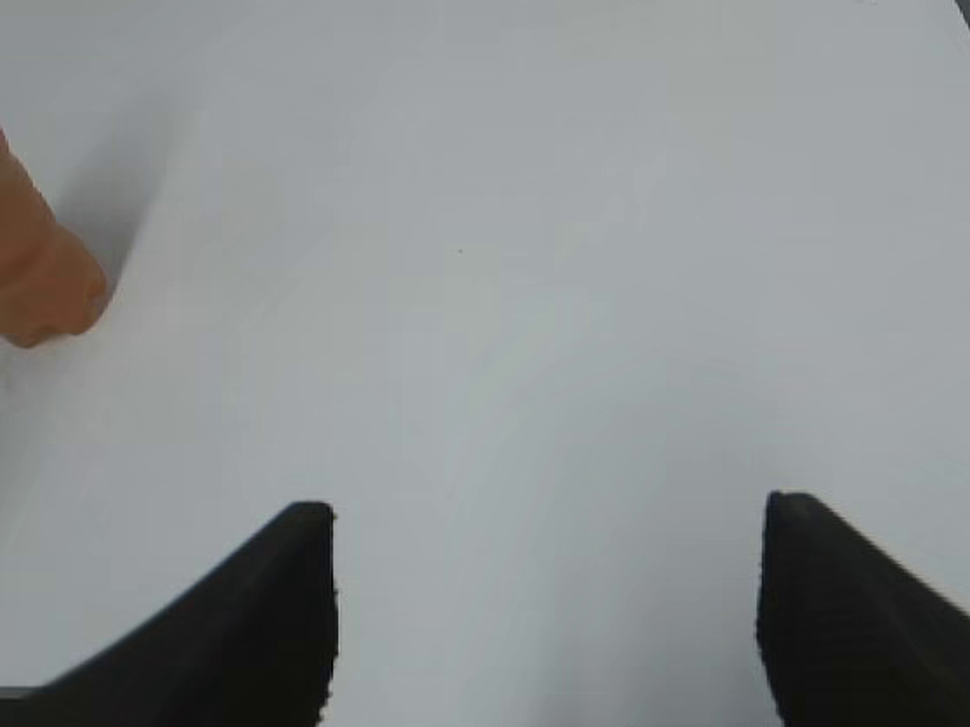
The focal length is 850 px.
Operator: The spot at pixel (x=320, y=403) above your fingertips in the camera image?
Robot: Yes
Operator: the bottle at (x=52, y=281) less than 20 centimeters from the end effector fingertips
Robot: No
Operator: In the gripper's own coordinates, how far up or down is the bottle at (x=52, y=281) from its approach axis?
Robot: 4.8 centimeters down
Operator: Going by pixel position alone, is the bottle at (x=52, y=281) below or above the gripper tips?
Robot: Above
